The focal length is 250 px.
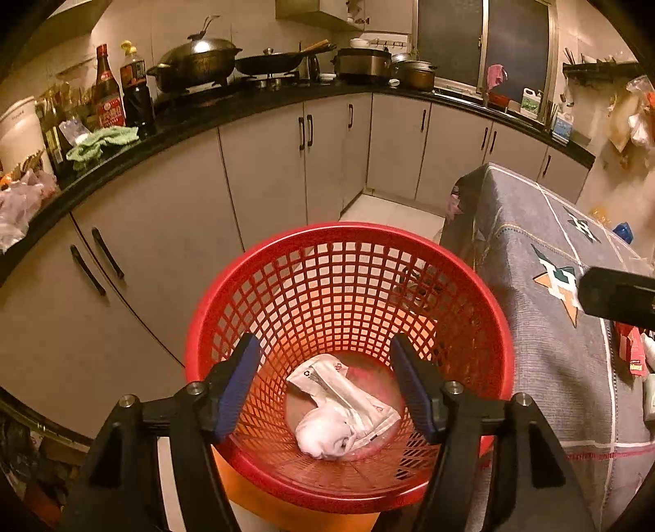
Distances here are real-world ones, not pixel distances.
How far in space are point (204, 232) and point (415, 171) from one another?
51.88 inches

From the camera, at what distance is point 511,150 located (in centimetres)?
100.6

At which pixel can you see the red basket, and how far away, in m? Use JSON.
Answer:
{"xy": [497, 327], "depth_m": 0.135}

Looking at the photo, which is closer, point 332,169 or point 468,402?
point 468,402

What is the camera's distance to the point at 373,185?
164.3 cm

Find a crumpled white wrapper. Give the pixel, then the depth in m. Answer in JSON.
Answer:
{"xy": [348, 388], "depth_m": 0.251}

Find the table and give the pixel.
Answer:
(544, 360)

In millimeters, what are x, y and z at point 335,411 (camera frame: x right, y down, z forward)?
(10, 140, 226)

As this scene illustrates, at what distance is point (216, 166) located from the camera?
0.55 m

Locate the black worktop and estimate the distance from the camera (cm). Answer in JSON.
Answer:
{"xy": [254, 104], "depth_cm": 55.3}

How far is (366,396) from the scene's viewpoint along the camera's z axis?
0.26m

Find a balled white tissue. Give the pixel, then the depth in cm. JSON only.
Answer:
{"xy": [323, 436], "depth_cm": 19.1}

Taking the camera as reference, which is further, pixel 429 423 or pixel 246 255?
pixel 246 255

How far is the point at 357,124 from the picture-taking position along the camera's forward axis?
117.9 cm

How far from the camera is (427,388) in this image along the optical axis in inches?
2.95

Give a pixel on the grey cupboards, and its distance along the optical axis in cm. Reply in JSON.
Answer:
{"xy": [262, 176], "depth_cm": 72.2}

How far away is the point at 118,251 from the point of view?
37.8cm

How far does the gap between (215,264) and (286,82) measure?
89.3 centimetres

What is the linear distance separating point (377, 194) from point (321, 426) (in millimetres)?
1662

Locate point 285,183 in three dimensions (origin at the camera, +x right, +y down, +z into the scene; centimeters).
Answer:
(-14.1, -31.6, 85.3)

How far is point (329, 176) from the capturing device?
1.13 m

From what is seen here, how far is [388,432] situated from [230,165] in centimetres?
66.5

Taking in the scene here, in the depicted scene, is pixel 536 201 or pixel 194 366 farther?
pixel 536 201
